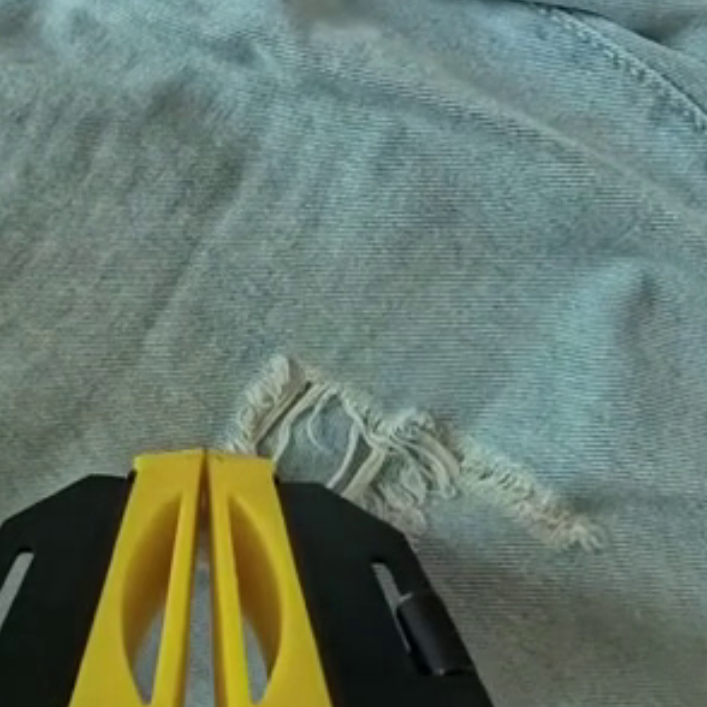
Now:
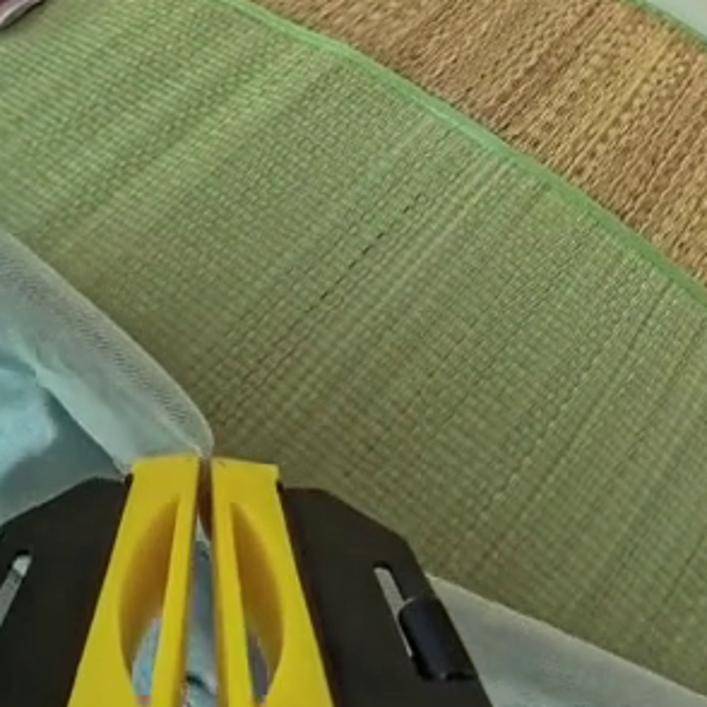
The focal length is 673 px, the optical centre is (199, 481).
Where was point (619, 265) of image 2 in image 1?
out of view
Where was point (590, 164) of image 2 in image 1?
out of view
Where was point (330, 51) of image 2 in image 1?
out of view
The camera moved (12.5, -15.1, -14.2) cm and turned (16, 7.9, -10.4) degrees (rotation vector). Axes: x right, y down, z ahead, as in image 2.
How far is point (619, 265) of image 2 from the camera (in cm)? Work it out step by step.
Match in image 1: out of view, so can't triangulate
Estimated depth ≈ 38.8 cm
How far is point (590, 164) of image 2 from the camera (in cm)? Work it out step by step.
Match in image 1: out of view, so can't triangulate
Estimated depth ≈ 41.1 cm
